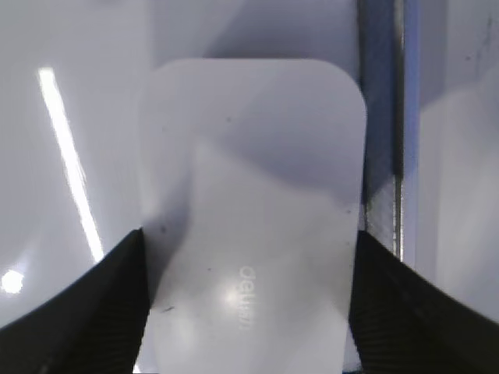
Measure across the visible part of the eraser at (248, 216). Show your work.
Actual size ~ 6.0 cm
Endpoints: (143, 216), (358, 216)
Size in the image = 358 - 143 = 215 px
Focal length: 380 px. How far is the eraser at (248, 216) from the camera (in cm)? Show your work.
Distance = focal length * actual size / size in the image = 380 * 6.0 / 215 = 10.6 cm
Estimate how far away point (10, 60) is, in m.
0.151
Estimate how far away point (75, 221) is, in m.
0.176
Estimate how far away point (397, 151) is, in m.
0.142
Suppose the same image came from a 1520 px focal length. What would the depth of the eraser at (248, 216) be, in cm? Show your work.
Distance = focal length * actual size / size in the image = 1520 * 6.0 / 215 = 42.4 cm
